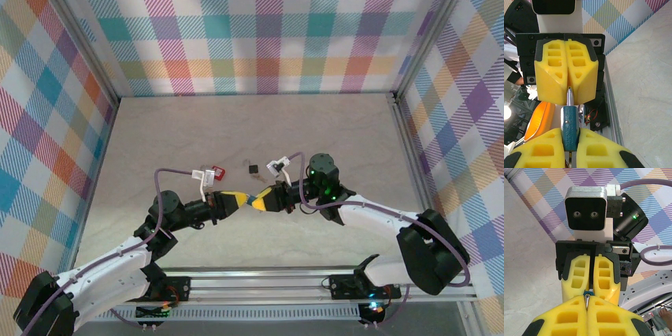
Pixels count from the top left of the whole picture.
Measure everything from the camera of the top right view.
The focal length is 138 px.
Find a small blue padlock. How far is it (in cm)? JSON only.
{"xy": [569, 127], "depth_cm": 7.6}
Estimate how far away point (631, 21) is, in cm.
58.4
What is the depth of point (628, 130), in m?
0.32
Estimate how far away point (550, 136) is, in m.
0.08
